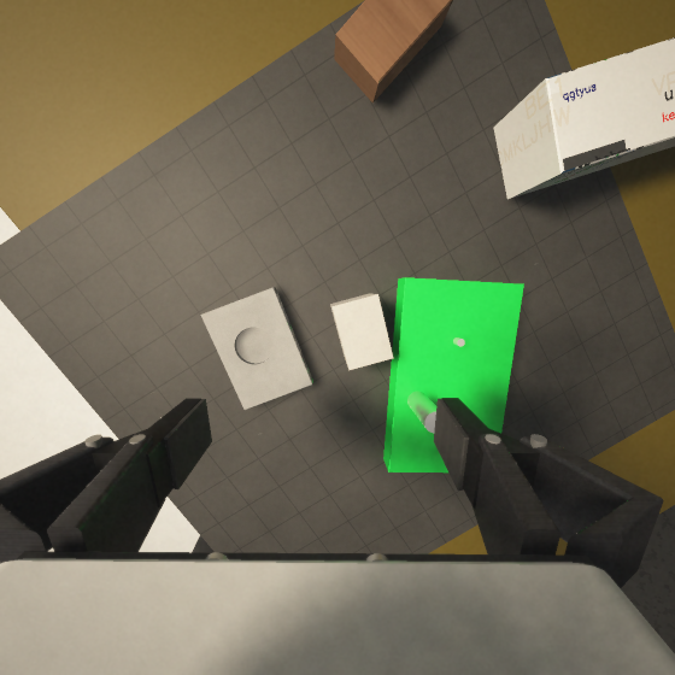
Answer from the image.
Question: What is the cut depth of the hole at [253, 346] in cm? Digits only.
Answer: 0.4

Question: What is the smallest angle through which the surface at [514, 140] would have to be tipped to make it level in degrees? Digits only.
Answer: 90

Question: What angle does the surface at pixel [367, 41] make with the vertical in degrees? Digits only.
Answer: 90

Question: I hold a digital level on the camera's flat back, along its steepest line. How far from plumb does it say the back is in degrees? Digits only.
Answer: 80

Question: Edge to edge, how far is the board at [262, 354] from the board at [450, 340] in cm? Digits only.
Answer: 6.1

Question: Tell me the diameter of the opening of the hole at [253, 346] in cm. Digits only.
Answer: 2.8

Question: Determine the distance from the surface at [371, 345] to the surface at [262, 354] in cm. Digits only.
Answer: 8.3

